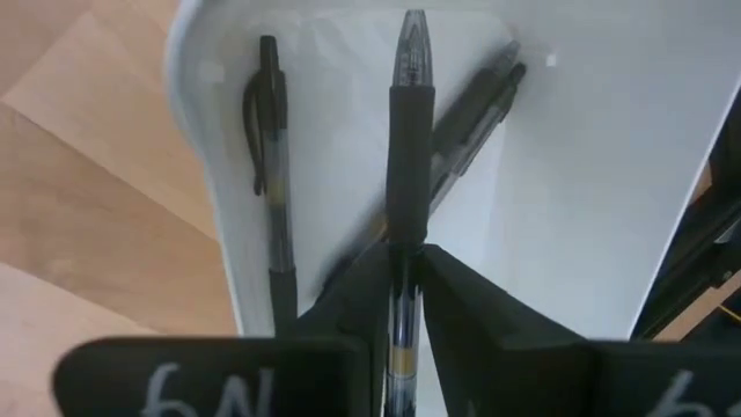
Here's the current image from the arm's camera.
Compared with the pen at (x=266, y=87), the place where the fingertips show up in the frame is lower.
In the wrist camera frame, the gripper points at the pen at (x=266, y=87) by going up.
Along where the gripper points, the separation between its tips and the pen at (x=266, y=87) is 40 mm.
